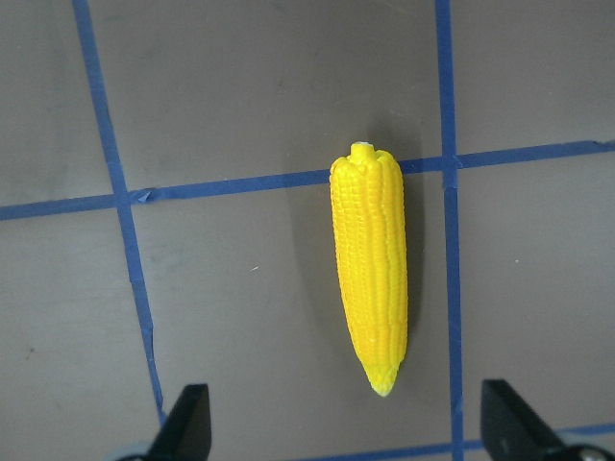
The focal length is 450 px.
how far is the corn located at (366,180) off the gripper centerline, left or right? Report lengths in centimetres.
right by 2.2
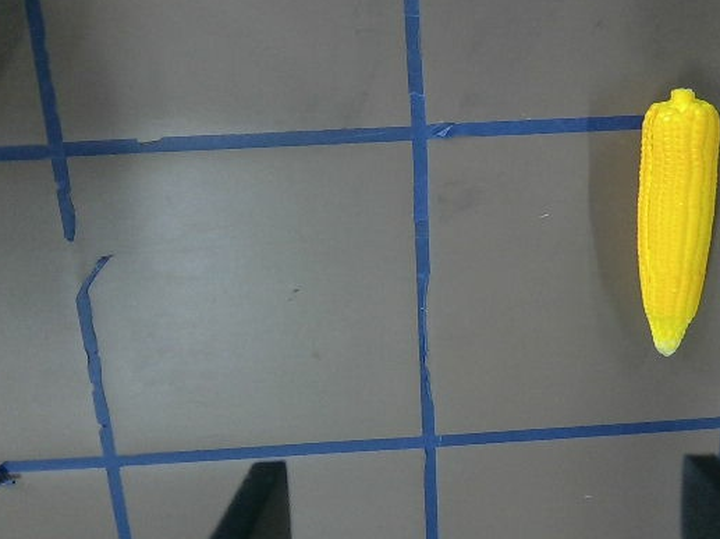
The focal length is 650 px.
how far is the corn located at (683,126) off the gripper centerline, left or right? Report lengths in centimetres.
right by 14.3
